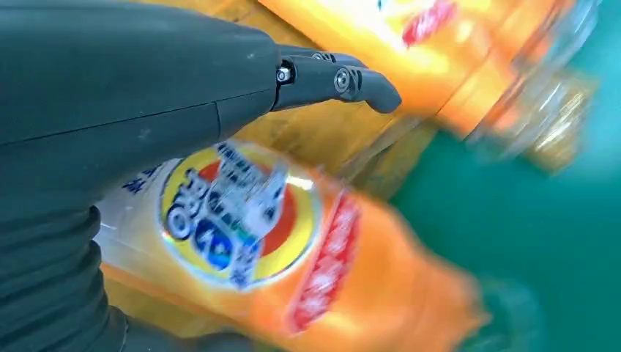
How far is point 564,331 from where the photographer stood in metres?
0.196

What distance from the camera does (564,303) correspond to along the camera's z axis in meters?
0.204

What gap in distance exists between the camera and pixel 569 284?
0.209 m

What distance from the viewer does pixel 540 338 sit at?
7.60 inches

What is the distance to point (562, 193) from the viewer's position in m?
0.239

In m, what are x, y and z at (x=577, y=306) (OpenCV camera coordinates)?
(0.171, 0.084, 0.202)

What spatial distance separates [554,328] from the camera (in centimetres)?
19.6

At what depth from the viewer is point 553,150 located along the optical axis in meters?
0.255

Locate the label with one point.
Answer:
(234,213)

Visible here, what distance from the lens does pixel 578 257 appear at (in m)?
0.217
